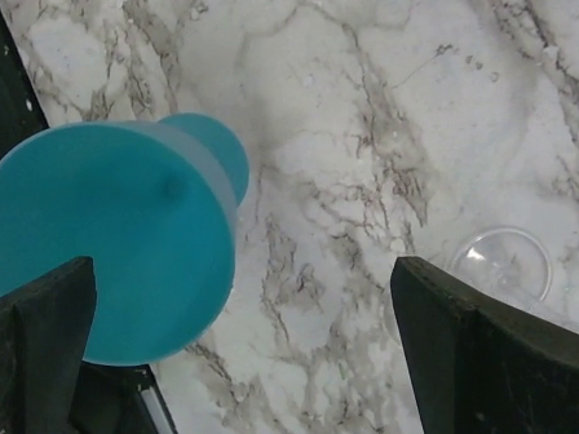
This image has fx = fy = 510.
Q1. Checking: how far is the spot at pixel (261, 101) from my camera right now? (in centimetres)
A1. 31.4 centimetres.

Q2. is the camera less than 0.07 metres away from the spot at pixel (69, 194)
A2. No.

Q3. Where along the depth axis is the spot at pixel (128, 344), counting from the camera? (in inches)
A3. 7.0 inches.

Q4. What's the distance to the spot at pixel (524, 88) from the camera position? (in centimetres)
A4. 31.6 centimetres.

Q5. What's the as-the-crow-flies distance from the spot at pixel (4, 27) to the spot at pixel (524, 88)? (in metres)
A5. 0.322 metres.

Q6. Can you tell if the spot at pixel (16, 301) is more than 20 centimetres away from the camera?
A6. No.

